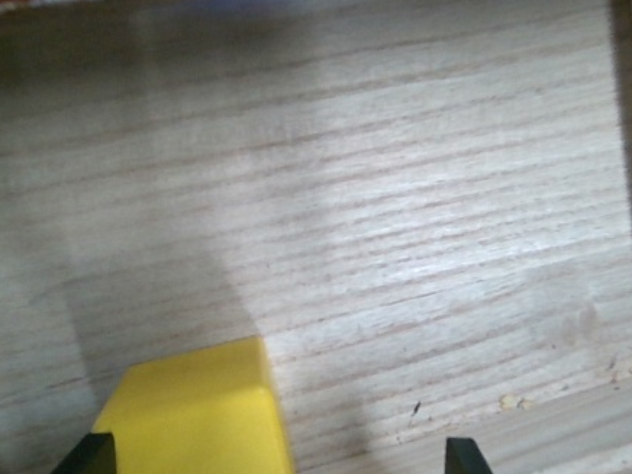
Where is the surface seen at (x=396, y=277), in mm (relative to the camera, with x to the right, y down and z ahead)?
(29, 15, 200)

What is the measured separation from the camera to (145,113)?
18.2 cm

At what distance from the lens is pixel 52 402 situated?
19.0cm

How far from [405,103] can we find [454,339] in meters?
0.09

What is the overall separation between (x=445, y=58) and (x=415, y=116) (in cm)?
2.2

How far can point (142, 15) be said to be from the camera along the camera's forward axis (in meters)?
0.18

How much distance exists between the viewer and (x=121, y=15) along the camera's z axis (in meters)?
0.18

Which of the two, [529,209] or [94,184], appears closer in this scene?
[94,184]

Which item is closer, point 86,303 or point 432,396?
point 86,303

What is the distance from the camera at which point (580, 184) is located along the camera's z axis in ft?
0.67

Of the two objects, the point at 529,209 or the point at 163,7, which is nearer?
the point at 163,7

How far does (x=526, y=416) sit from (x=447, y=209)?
0.08 metres

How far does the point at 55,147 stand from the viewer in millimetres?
179

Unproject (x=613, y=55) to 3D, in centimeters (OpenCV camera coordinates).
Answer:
(10.7, -6.5, 20.0)

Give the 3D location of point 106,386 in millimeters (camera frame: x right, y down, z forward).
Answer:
(-72, 51, 191)

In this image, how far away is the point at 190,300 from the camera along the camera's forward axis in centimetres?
19.1

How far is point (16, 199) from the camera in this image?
0.591ft

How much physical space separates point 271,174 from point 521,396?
0.13m

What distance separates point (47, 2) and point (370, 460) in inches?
6.86

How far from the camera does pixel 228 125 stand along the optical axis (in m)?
0.19

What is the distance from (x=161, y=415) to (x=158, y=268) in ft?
0.19
